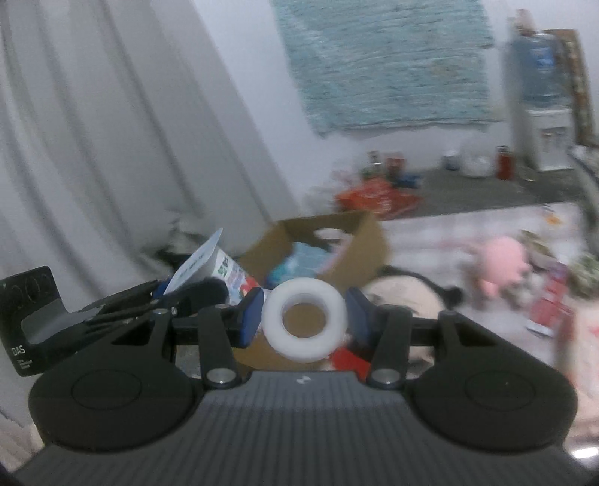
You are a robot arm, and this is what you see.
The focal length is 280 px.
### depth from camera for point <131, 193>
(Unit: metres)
Somewhere near 1.381 metres.

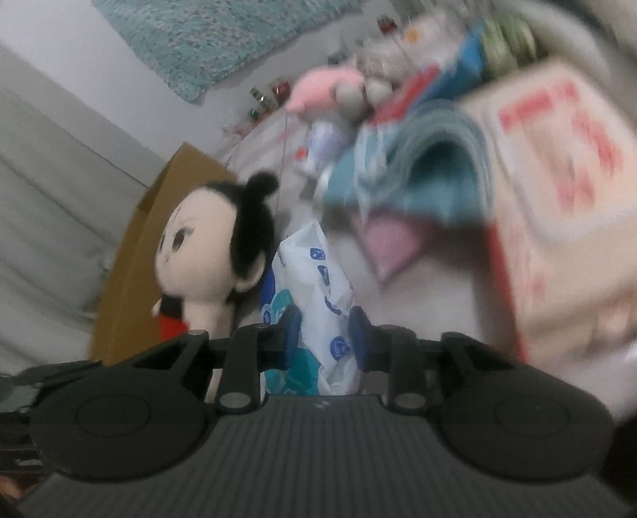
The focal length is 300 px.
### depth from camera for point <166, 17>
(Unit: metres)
Somewhere near 1.137 metres.

